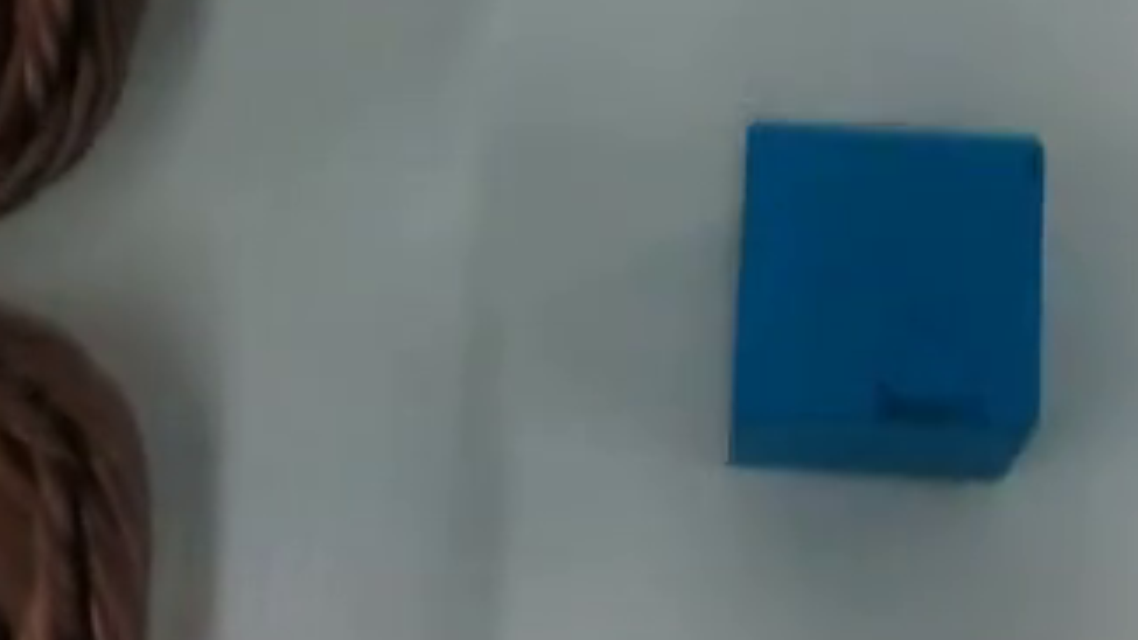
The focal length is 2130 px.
How far should the jaws open to grab the plain blue cube? Answer: 1.9in.
